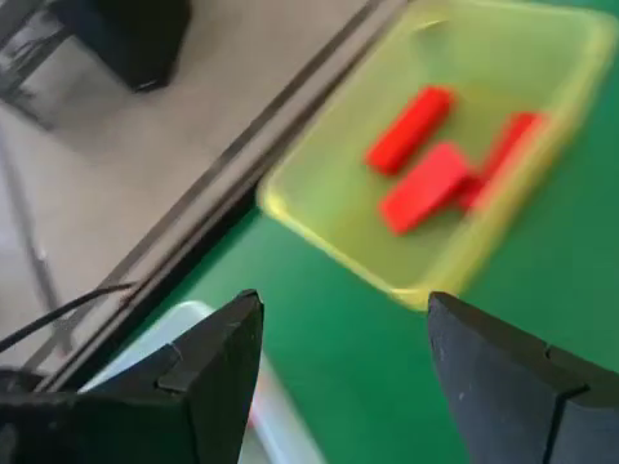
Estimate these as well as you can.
Depth comparison of the point at (1, 43) and the point at (255, 440): the farther is the point at (1, 43).
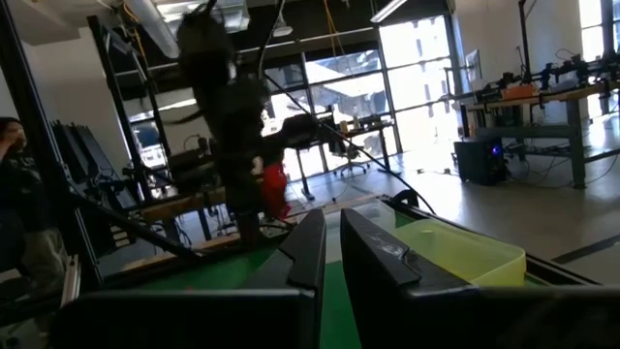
Depth comparison of the point at (537, 206) and the point at (40, 35): the farther is the point at (40, 35).
